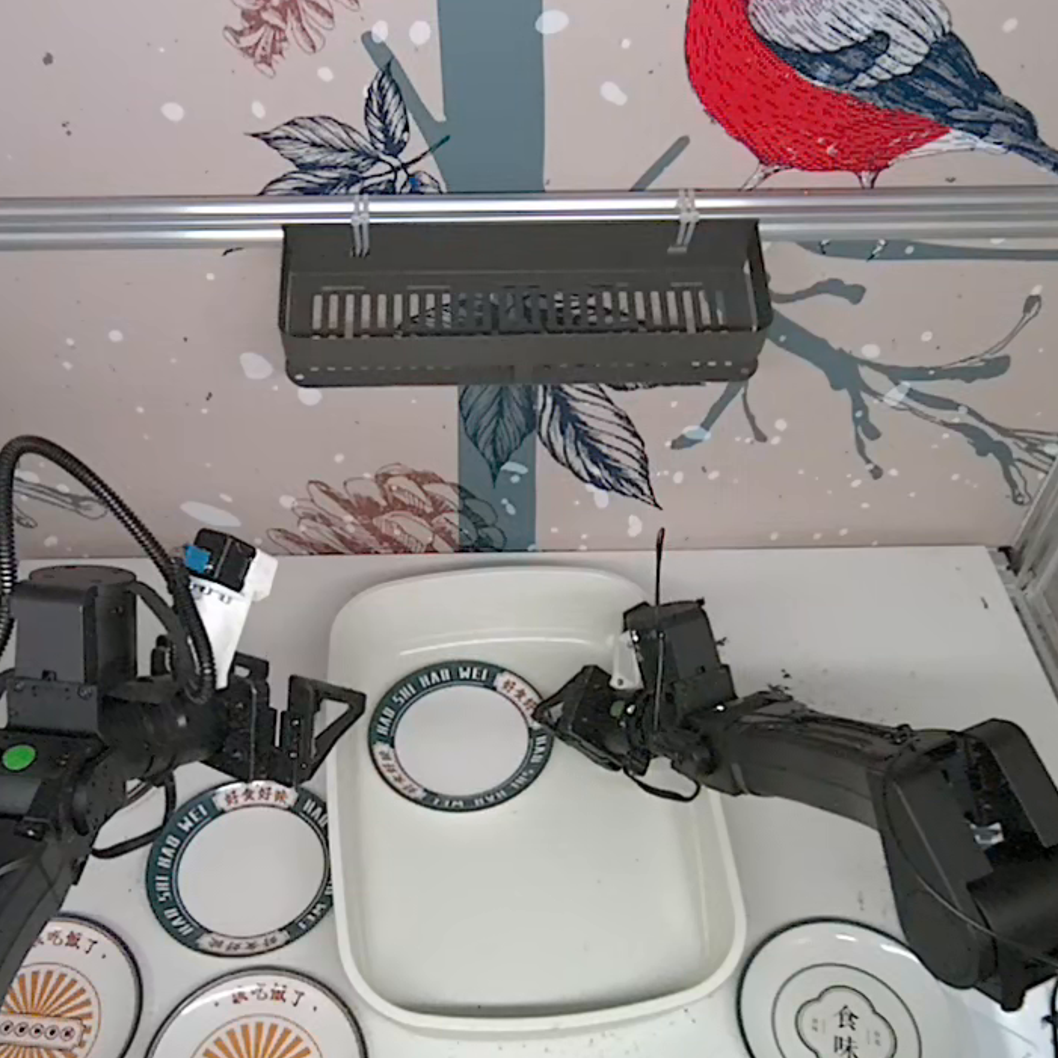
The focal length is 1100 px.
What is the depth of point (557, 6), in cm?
85.5
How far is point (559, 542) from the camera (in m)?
1.26
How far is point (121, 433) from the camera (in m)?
1.12
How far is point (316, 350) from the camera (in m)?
0.93
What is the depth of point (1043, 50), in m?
0.87
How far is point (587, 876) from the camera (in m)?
0.98
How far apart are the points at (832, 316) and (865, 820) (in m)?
0.62
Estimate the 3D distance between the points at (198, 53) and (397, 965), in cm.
75.9
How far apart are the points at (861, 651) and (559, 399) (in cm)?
42.5
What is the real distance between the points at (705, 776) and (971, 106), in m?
0.60
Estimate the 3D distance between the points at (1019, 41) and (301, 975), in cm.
94.4
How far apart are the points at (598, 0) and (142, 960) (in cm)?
86.1
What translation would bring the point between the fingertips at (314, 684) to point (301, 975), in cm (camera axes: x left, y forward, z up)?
3.0, 14.7, -24.7
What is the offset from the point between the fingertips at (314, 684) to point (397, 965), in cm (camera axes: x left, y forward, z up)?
-5.0, 15.7, -24.1
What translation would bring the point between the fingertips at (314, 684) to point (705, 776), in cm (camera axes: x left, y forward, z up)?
-28.5, 5.0, -7.0
